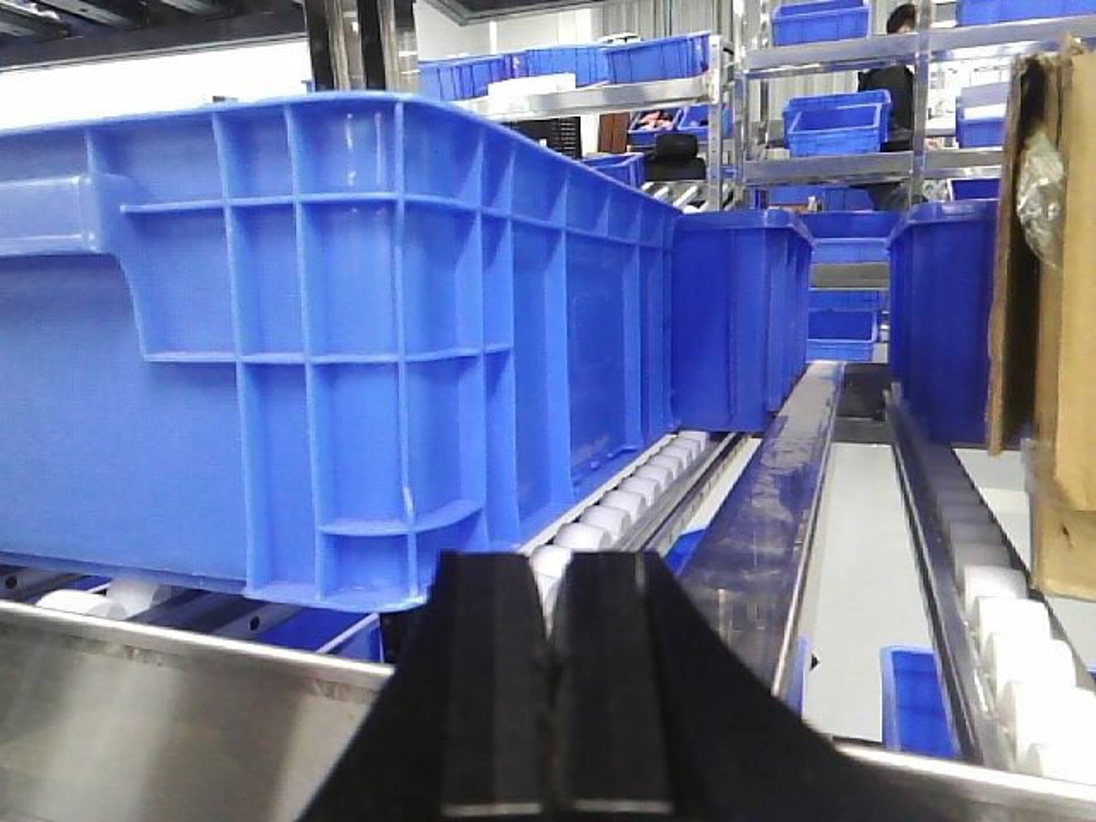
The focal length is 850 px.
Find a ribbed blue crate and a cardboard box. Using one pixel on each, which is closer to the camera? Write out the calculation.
Ribbed blue crate: pixel (341, 341), depth: about 27.6 cm
Cardboard box: pixel (1043, 274), depth: about 31.7 cm
Compare the depths: 27.6 < 31.7
Closer to the camera: ribbed blue crate
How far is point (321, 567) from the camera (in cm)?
27.9
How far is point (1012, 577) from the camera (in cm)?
34.0
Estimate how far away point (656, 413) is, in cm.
59.0
